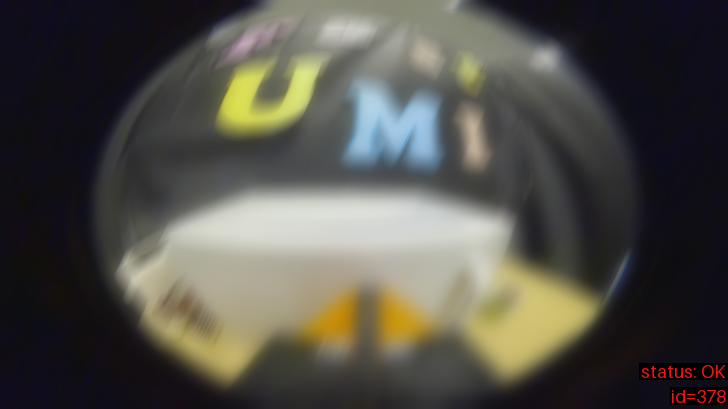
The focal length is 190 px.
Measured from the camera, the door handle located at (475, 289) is 13.4 centimetres away.
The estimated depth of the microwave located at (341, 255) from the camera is 13.0 centimetres.
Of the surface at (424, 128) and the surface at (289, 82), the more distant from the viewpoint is the surface at (424, 128).
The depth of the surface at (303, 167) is 48.5 centimetres.
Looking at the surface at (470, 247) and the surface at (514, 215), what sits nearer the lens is the surface at (470, 247).
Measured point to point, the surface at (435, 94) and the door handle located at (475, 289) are 80.3 centimetres apart.
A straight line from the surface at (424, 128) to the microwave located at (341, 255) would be 63.2 centimetres long.
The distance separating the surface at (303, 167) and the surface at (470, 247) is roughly 46.7 centimetres.
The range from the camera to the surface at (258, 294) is 12.5 centimetres.
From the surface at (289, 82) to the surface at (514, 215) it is 125.7 centimetres.
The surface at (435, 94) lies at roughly 58.4 centimetres from the camera.
